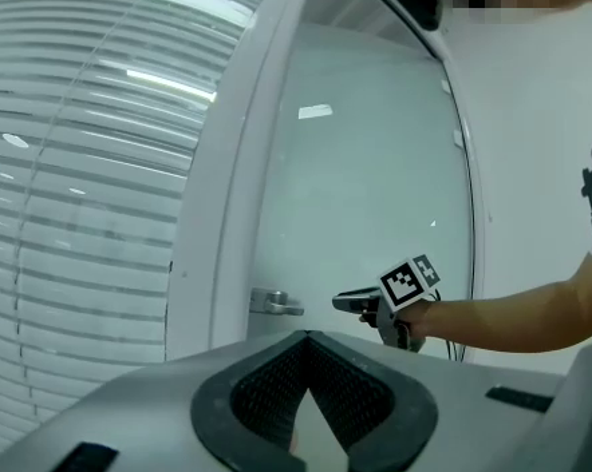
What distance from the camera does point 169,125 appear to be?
162 millimetres

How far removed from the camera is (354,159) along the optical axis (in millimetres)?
617

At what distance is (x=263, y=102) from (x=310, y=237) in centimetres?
43.2

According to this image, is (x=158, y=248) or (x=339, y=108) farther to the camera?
(x=339, y=108)

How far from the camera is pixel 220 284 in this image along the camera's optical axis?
177mm

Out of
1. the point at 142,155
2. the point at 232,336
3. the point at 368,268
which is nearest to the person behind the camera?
the point at 142,155

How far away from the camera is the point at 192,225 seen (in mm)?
169

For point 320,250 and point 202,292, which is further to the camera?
point 320,250

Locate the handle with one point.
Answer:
(273, 301)

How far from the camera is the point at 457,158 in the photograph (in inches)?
27.03

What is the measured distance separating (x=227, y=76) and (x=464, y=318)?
445 millimetres

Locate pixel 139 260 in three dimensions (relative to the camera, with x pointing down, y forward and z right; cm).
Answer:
(2.1, 15.0, -13.5)

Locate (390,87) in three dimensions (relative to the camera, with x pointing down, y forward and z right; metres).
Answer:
(-0.612, 0.673, 0.385)

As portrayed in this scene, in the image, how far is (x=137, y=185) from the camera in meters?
0.150

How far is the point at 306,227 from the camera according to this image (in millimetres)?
601

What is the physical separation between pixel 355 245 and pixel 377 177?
23.8 centimetres

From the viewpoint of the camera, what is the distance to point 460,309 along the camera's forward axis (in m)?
0.241

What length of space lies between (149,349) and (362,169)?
0.667 m
